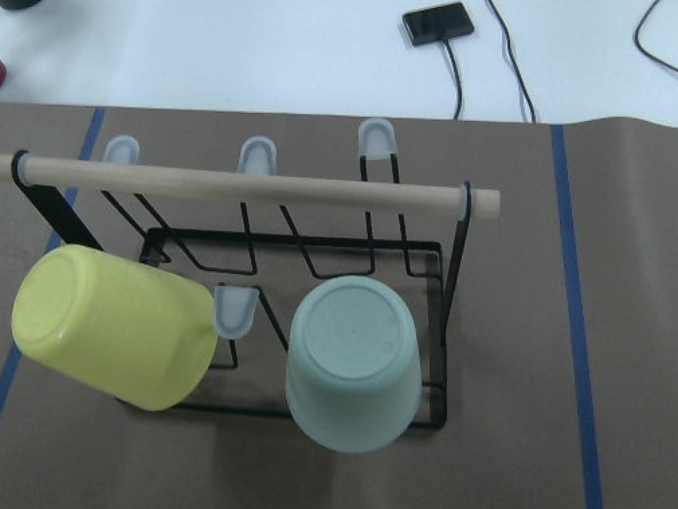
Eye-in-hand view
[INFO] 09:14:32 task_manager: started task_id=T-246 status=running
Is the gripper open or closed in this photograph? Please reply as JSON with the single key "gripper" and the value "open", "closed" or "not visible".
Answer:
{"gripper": "not visible"}
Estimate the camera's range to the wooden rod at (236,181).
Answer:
11.8 inches
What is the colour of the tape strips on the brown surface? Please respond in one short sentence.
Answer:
The tape strips are blue.
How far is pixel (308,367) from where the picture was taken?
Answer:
11.0 inches
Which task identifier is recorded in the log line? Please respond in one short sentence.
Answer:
The recorded task identifier is T-246.
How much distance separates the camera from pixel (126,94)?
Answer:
27.7 inches
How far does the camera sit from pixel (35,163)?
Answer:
12.1 inches
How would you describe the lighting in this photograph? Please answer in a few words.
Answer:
Rather dim and uneven
